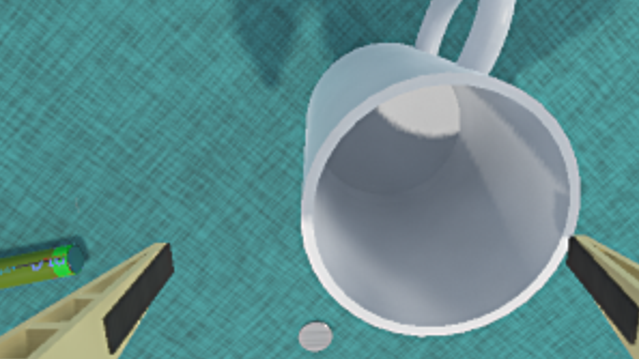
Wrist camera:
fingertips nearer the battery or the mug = mug
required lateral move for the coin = left
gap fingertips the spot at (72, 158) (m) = 0.167
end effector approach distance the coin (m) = 0.107
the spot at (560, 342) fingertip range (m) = 0.209
